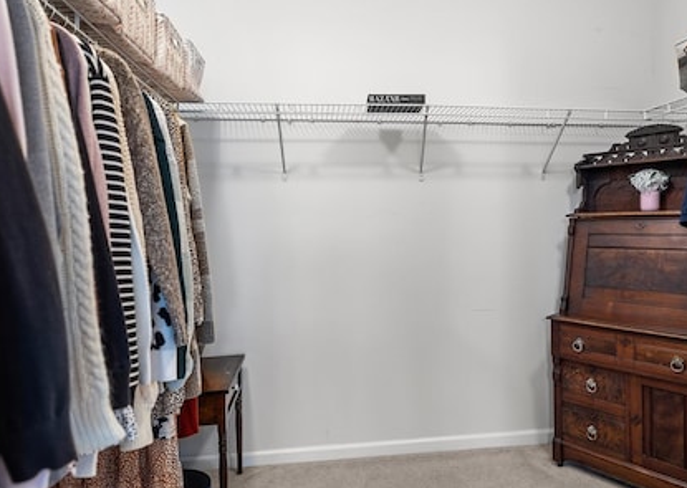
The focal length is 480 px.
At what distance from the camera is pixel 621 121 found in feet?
7.81

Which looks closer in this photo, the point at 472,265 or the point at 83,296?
the point at 83,296

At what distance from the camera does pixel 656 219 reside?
6.24ft

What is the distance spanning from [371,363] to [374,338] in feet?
0.41

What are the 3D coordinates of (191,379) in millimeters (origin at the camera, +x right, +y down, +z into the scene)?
(-387, 348, 1275)

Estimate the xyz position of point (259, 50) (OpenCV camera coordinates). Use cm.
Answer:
(-39, -91, 228)

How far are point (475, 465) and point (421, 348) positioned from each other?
0.59 meters

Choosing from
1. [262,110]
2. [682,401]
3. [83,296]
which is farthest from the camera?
[262,110]

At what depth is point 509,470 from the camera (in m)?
2.17

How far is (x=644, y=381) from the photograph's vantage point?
6.11 feet

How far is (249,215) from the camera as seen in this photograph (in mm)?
2316

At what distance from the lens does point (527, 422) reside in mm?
2436

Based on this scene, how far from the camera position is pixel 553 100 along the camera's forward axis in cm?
238

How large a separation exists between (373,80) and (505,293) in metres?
1.26

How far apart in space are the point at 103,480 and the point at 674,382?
1929 millimetres

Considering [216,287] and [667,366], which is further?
[216,287]

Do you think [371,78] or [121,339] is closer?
[121,339]

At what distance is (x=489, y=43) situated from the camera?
235 centimetres

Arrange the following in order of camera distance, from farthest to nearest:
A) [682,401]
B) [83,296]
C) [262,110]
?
[262,110]
[682,401]
[83,296]

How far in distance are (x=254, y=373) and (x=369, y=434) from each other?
2.13 ft

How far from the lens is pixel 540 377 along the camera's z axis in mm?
2436

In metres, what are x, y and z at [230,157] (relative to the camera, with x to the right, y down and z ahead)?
(-0.52, -0.41, 2.30)

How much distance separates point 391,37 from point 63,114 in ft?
6.19
